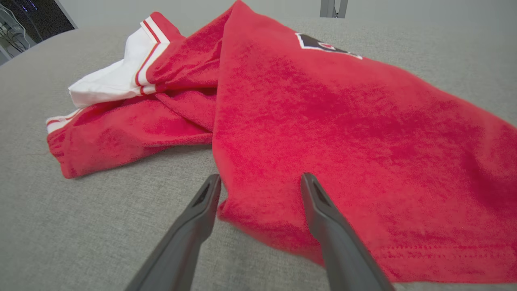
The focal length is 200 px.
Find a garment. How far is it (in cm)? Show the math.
Pixel: (316, 110)
Edge pixels: (267, 245), (335, 48)
Size in the image = √((335 − 267)² + (245 − 48)²) = 208 px
Real size ≈ 13.0 cm
Depth = focal length × real size / size in the image = 200 × 13.0 / 208 = 12.5 cm
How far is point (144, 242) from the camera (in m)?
0.12
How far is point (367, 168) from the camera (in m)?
0.11
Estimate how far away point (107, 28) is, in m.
0.38
